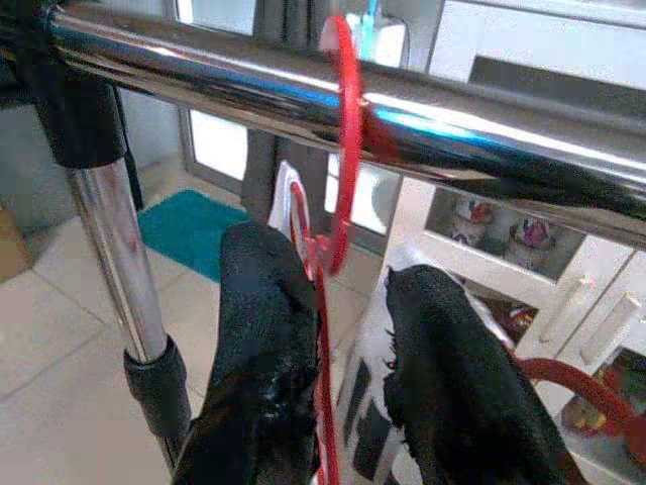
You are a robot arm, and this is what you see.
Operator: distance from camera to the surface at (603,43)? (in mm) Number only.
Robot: 508
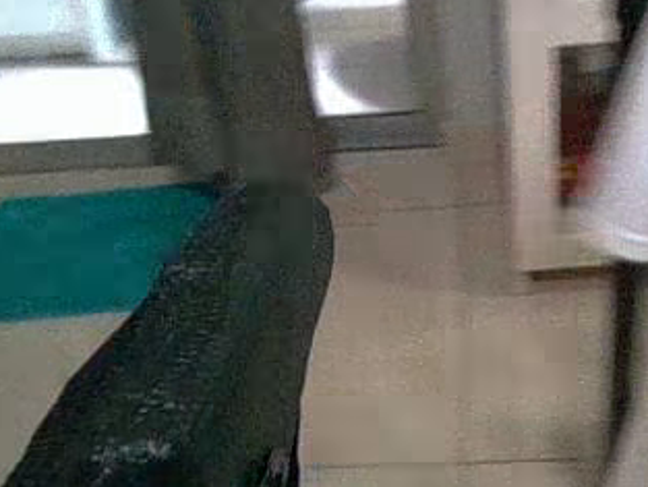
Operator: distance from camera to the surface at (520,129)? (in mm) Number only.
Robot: 1109
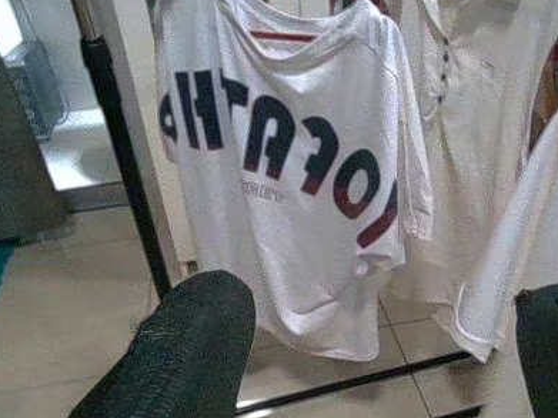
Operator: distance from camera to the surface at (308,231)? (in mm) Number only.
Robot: 777
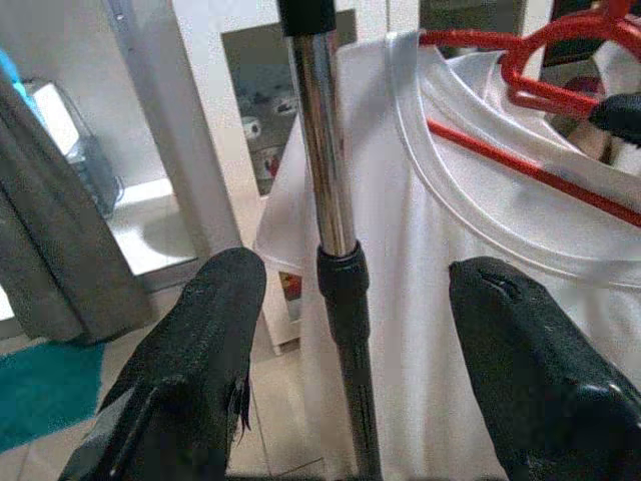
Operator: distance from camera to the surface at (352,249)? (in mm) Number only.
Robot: 236
